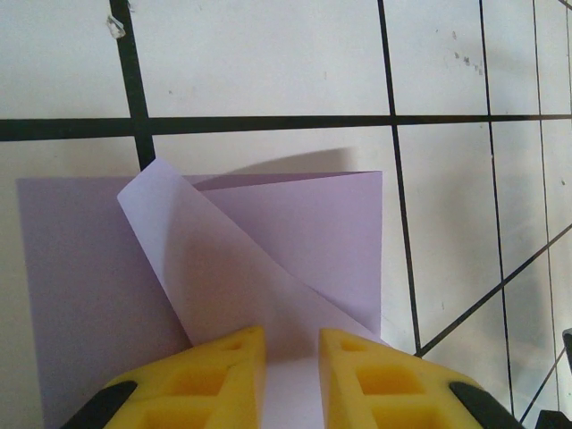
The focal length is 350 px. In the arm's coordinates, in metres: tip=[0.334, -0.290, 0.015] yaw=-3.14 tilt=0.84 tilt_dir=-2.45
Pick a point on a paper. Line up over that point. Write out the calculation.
Paper: pixel (223, 285)
Going straight down, the gripper lands at: (284, 343)
Gap right in the picture ≈ -0.018 m
Gap up in the picture ≈ 0.017 m
Picture right, in the arm's axes = (cos(yaw), sin(yaw)) = (cos(-3.14), sin(-3.14)) = (-1.000, -0.002)
Picture up, in the arm's axes = (-sin(yaw), cos(yaw)) = (0.002, -1.000)
Move = gap right × picture right + gap up × picture up = -0.018 × (-1.000, -0.002) + 0.017 × (0.002, -1.000) = (0.018, -0.017) m
Goal = tip + move = (0.334, -0.290) + (0.018, -0.017) = (0.352, -0.307) m
Length of the move = √(0.018² + (-0.017)²) = 0.025 m
Already lined up (within 0.02 m)? 0.025 ≥ 0.02, so no
